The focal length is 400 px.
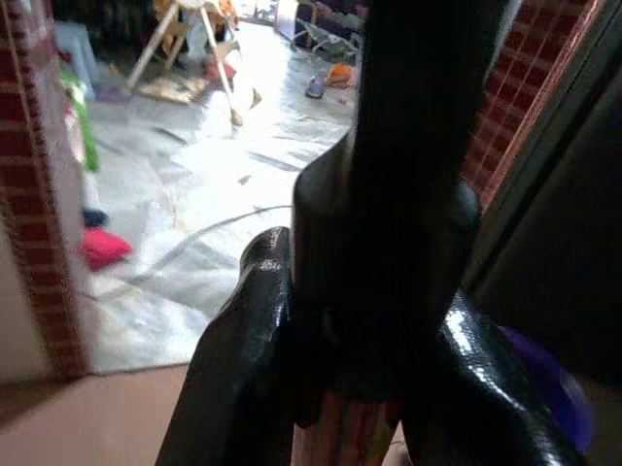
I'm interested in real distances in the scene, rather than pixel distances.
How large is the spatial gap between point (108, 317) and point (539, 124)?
1.110 m

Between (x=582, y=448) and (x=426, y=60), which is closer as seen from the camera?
(x=426, y=60)

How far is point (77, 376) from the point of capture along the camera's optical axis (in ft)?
2.810

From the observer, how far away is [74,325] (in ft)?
2.550

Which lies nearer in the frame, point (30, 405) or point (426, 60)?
point (426, 60)

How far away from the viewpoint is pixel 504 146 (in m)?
0.905

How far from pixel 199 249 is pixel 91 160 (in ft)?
1.292

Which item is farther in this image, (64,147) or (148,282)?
(148,282)

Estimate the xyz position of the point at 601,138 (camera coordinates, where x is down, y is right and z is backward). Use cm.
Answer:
(-20.5, 64.1, -87.4)

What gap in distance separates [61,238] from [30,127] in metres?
0.193

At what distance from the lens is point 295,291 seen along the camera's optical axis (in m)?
0.062

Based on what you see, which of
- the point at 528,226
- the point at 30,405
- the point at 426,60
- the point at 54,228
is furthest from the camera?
the point at 528,226

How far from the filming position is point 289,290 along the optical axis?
67mm

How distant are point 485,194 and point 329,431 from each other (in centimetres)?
99.0

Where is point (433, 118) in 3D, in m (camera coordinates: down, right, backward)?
(-0.015, 0.017, -0.054)

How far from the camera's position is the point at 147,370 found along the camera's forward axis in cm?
89.8

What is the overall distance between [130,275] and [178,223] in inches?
10.86

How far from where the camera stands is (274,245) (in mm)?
80

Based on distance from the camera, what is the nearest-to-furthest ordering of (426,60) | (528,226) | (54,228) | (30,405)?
(426,60) → (54,228) → (30,405) → (528,226)

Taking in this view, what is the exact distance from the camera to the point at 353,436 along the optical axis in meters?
0.077

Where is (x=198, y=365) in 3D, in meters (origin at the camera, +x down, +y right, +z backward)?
(0.021, -0.017, -0.061)

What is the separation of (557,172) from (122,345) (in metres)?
1.107

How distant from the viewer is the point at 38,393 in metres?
0.820
